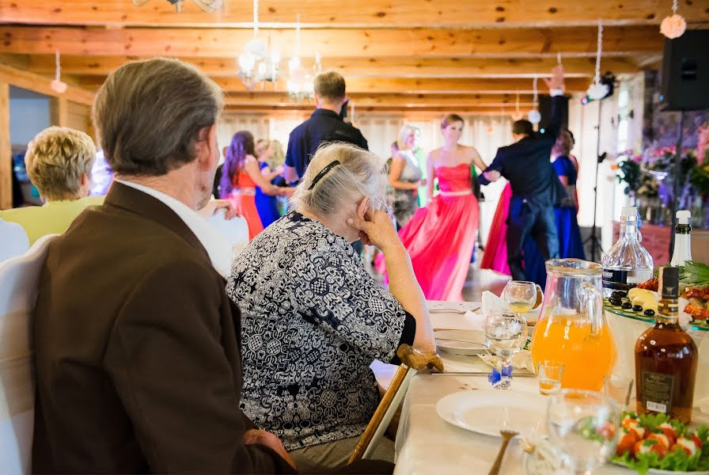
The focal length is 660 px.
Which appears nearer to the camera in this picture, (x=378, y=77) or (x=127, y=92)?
(x=127, y=92)

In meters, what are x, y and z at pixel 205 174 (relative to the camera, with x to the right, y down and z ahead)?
(-0.23, -0.10, 1.01)

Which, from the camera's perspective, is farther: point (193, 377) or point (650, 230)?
point (650, 230)

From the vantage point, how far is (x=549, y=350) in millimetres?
1167

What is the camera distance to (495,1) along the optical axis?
5.40m

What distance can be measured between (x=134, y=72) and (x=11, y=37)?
7.55 meters

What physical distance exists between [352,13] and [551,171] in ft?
6.92

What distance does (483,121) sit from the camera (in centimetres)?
1412

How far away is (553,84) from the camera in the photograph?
5637 mm

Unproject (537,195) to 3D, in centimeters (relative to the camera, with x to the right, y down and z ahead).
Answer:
(148, -34, 534)

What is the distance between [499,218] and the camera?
20.3 feet

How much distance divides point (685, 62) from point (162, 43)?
5.28 meters

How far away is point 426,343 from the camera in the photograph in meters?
1.46

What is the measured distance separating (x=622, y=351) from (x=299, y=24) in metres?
4.87

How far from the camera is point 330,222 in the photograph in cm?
167

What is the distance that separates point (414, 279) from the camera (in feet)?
5.43

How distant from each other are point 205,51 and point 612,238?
5.07 meters

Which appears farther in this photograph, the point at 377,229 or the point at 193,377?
the point at 377,229

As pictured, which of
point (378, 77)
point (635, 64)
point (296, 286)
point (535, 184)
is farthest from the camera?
point (378, 77)

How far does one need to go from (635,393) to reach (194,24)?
546 cm

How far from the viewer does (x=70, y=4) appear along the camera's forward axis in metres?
5.61

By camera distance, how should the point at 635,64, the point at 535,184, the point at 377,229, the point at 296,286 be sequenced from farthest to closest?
the point at 635,64
the point at 535,184
the point at 377,229
the point at 296,286

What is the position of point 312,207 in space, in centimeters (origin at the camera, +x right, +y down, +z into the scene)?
(-11, -8, 166)
